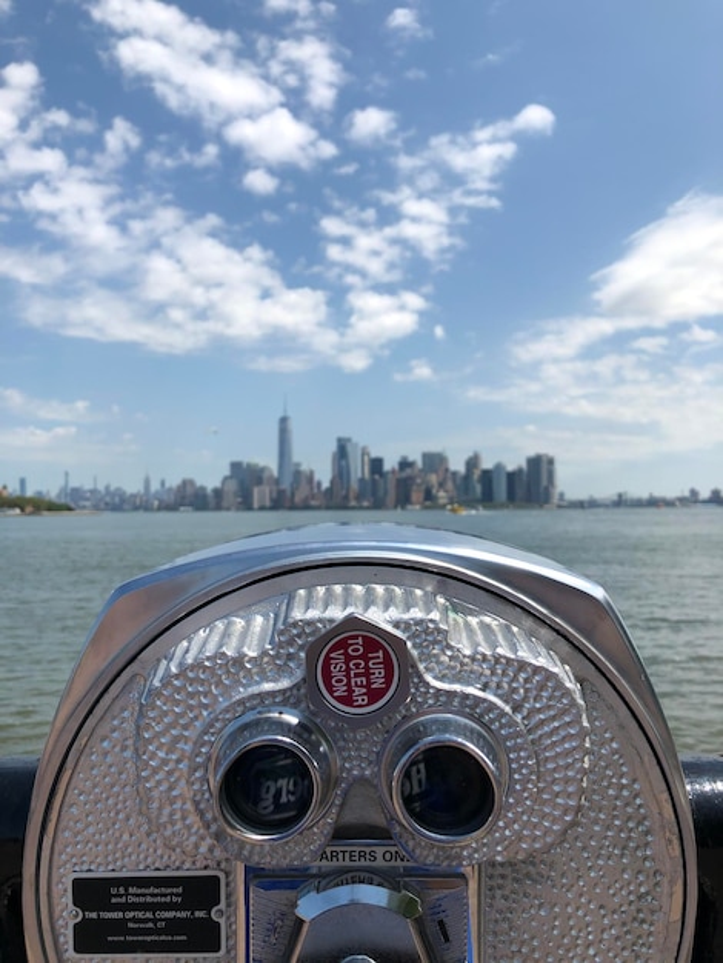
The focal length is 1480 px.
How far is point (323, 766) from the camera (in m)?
0.564
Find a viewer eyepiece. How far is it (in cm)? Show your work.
Position in the image: (271, 774)
Edge pixels: (248, 840), (294, 711)
Size in pixels = √((294 − 248)² + (840 − 711)²) = 137 px
True size ≈ 5.3 cm
Depth = focal length × true size ÷ size in pixels = 1480 × 5.3 ÷ 137 = 57.3 cm
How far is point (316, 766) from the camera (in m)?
0.561
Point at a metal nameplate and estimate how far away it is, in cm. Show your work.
Position in the image: (148, 914)
Edge pixels: (71, 914), (223, 914)
Size in pixels = 223 − 71 = 152 px
True size ≈ 6.2 cm
Depth = focal length × true size ÷ size in pixels = 1480 × 6.2 ÷ 152 = 60.4 cm
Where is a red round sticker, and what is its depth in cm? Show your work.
Position in the image: (357, 673)
Edge pixels: (348, 633), (366, 711)
Size in pixels = √((366 − 348)² + (711 − 633)²) = 80 px
True size ≈ 3.1 cm
Depth = focal length × true size ÷ size in pixels = 1480 × 3.1 ÷ 80 = 57.4 cm
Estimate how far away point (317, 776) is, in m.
0.561
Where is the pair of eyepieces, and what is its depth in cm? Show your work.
Position in the image: (306, 769)
Edge pixels: (211, 773), (503, 779)
Size in pixels = √((503 − 211)² + (779 − 773)²) = 292 px
True size ≈ 11.2 cm
Depth = focal length × true size ÷ size in pixels = 1480 × 11.2 ÷ 292 = 56.8 cm
